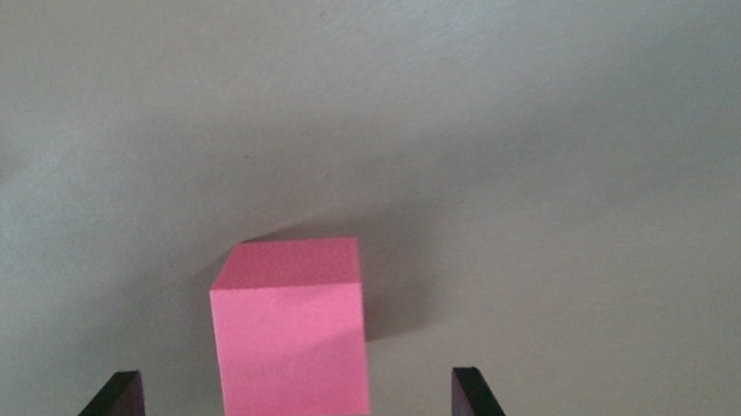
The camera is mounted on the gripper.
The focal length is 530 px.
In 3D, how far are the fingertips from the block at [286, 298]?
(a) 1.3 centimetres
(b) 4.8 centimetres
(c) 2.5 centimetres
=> b
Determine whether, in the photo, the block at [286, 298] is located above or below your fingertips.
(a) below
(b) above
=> b
